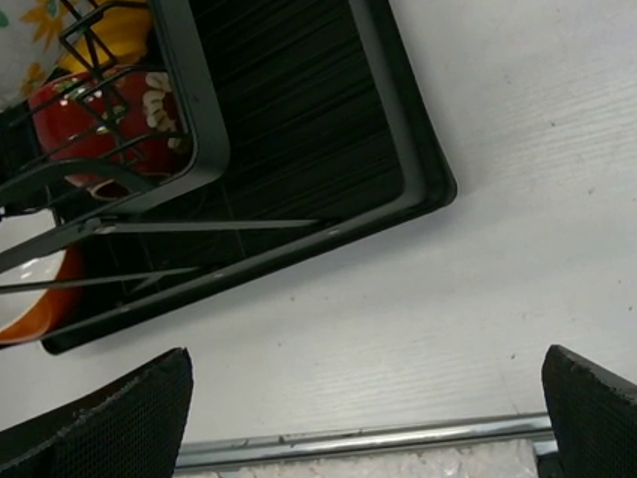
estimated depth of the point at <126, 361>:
58.0 centimeters
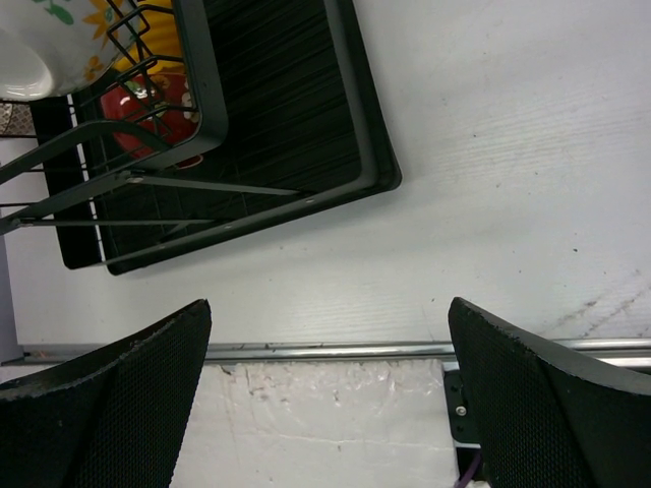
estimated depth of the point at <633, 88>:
32.2 centimeters
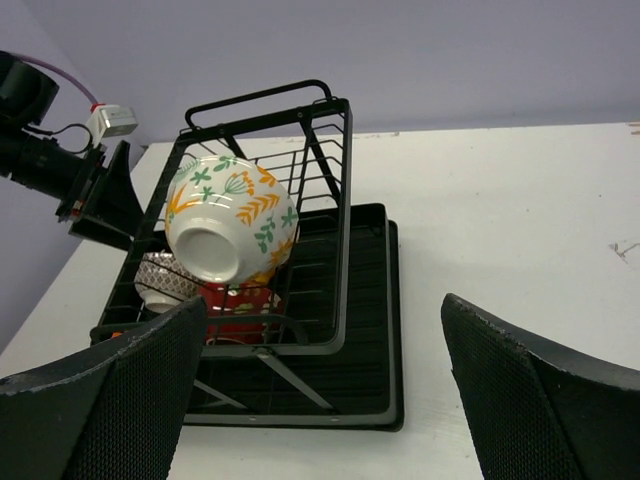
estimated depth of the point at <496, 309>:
52.0 centimeters
